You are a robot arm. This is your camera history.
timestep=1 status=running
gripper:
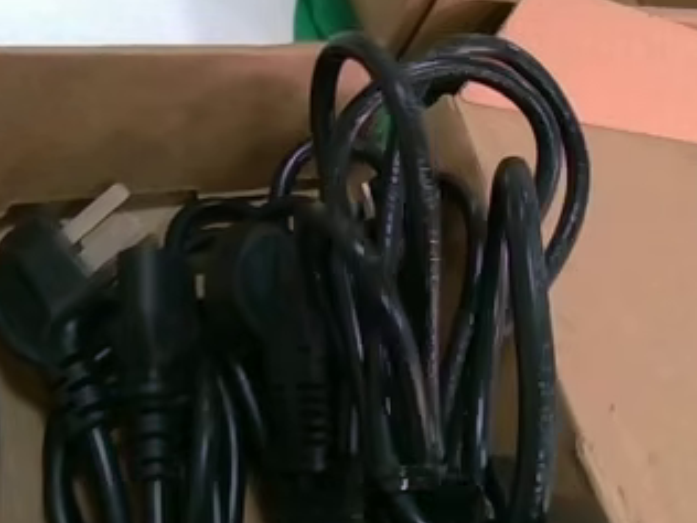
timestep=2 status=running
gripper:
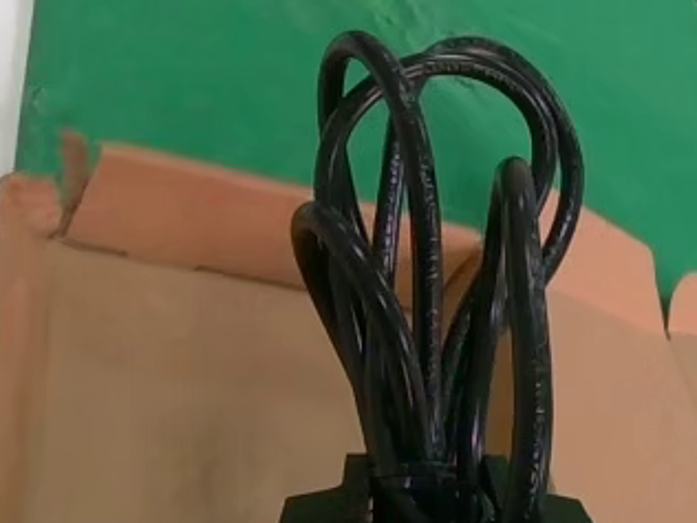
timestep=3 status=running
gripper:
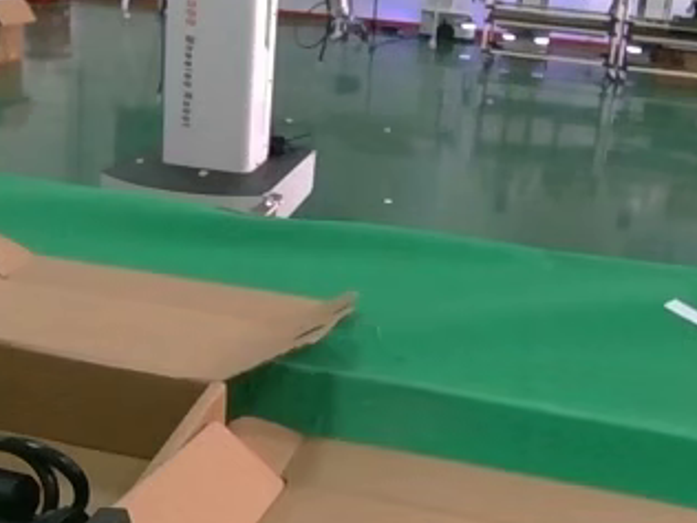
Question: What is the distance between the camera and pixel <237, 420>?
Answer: 50 cm or so.

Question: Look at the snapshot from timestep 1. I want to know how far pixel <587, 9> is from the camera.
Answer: Depth: 32 cm.

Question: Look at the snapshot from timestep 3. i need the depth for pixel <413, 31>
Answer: 646 cm.

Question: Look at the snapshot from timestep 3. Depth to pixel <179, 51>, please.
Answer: That's 256 cm.

